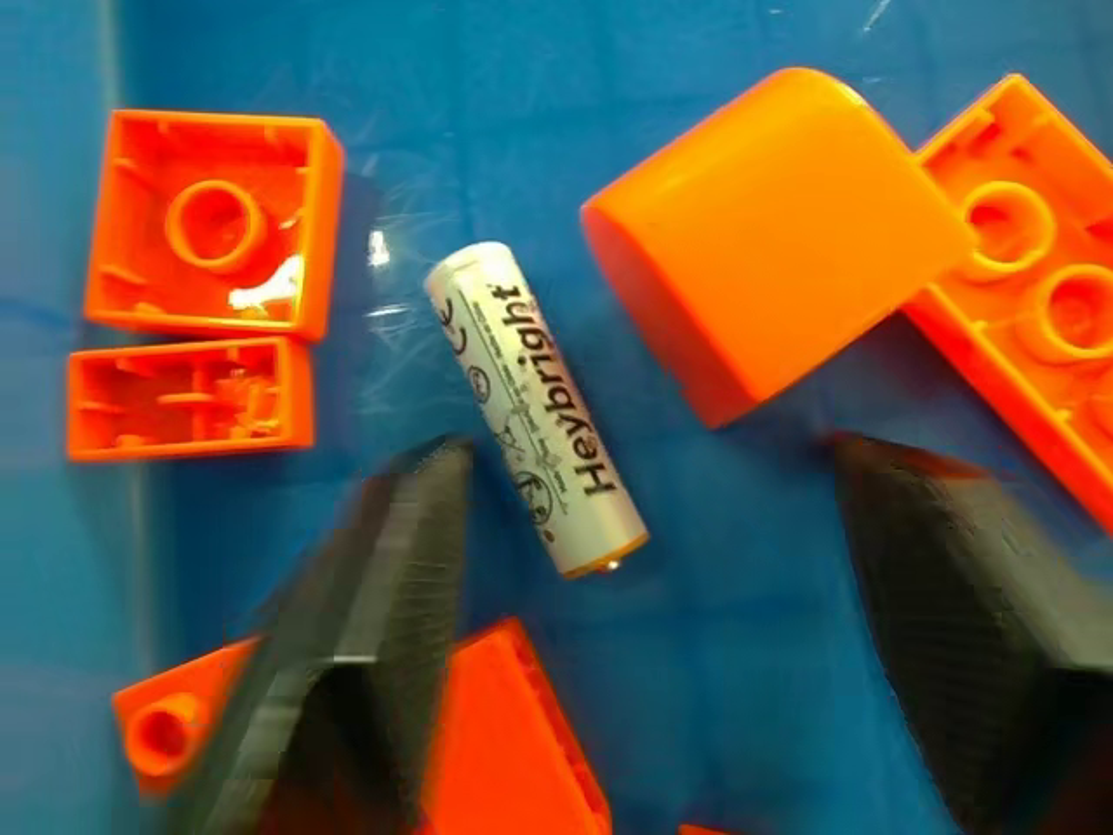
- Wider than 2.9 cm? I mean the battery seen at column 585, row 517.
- No.
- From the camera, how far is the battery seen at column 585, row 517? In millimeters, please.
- About 92 mm.
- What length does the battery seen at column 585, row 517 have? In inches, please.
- About 1.9 in.
